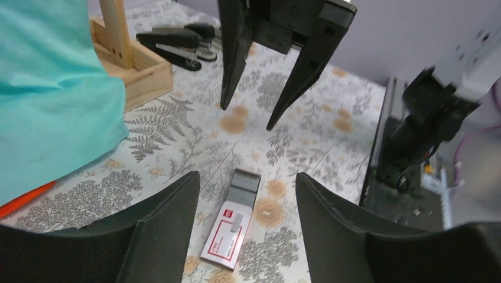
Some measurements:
Planning a pinch grasp: is the small box at x=225, y=241 narrower than the 91 millimeters finger gap? True or false? Answer: True
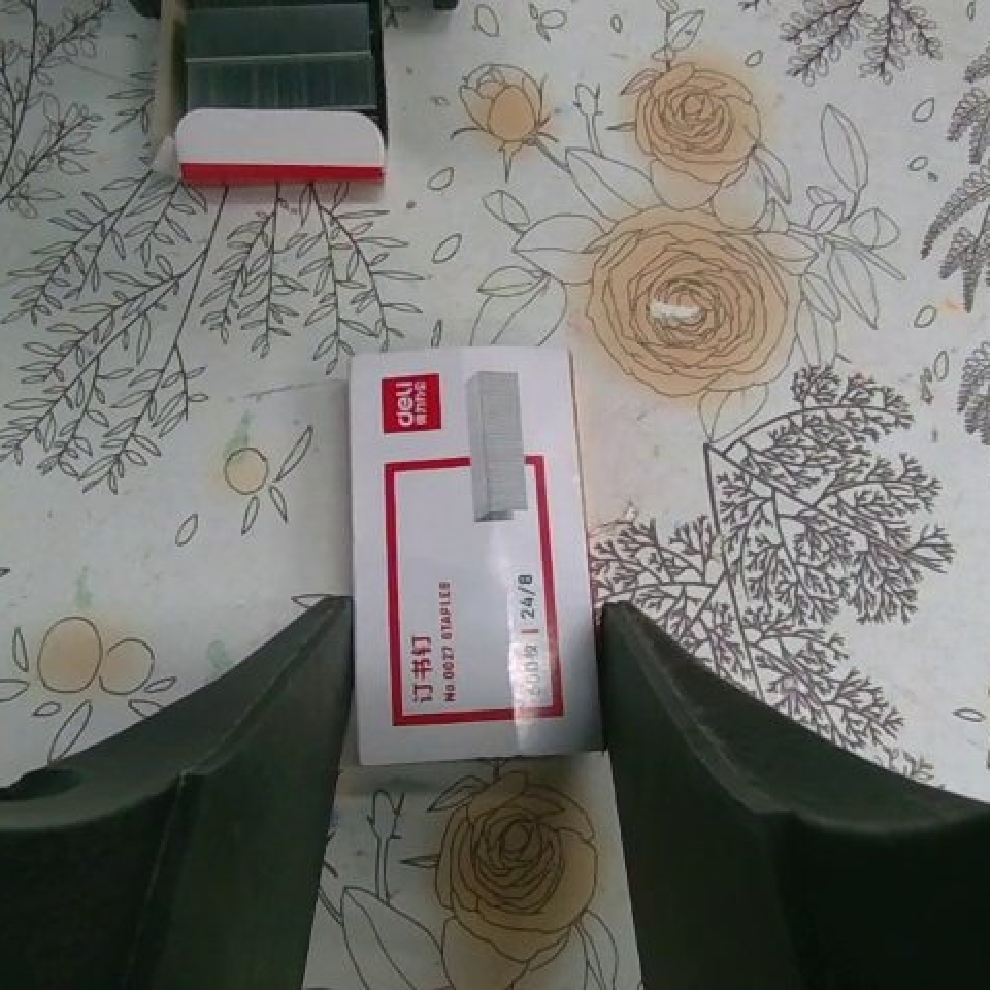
Planning a pinch grasp: is the white-and-red box at x=473, y=588 narrower than the 20 millimeters finger gap? True or false? Answer: False
